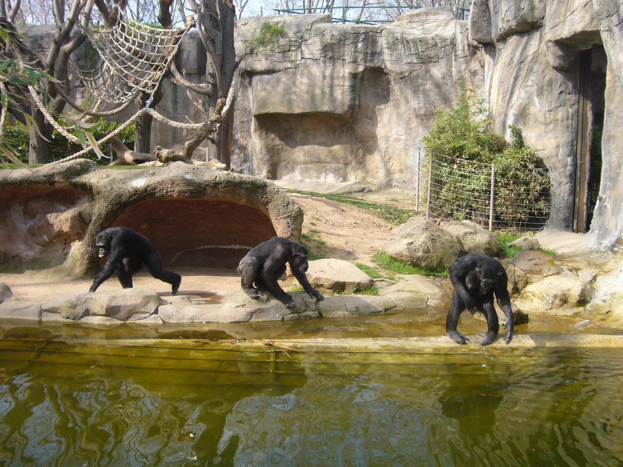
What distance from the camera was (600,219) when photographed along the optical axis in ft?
28.8

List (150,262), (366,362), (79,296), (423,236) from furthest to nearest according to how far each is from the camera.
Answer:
(423,236) → (150,262) → (79,296) → (366,362)

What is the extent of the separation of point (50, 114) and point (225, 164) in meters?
3.47

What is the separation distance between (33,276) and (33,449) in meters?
5.19

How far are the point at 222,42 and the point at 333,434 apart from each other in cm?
946

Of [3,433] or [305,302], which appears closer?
[3,433]

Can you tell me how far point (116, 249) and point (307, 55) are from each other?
12.7 metres

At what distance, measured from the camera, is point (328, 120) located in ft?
59.7

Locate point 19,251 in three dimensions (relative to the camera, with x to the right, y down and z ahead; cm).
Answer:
(-470, 29, 823)

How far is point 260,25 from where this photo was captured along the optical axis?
58.5 ft

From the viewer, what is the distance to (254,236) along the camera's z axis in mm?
9445

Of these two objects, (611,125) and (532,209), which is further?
(532,209)

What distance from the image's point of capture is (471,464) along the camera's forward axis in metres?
3.27

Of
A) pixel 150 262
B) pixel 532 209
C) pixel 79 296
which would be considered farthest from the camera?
pixel 532 209

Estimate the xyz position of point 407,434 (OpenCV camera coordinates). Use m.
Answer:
(0.68, 1.42, 3.61)

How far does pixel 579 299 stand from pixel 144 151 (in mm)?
10356

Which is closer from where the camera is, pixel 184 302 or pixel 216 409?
pixel 216 409

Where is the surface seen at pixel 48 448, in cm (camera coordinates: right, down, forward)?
(-171, 140, 334)

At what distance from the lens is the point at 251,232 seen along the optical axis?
30.8 ft

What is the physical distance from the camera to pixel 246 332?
227 inches

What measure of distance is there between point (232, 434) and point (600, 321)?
5.21 metres

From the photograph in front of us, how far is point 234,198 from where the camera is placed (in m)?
7.82

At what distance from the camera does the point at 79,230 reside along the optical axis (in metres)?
8.02
